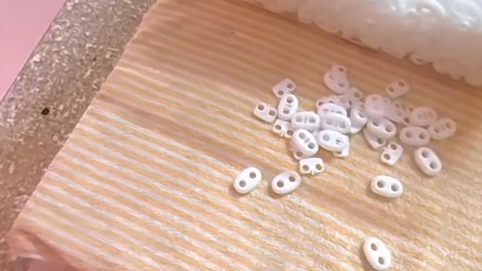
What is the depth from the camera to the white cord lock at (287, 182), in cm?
29.6
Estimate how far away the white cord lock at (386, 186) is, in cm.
29.4
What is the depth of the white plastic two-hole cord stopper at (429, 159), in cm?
30.0
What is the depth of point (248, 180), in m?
0.295
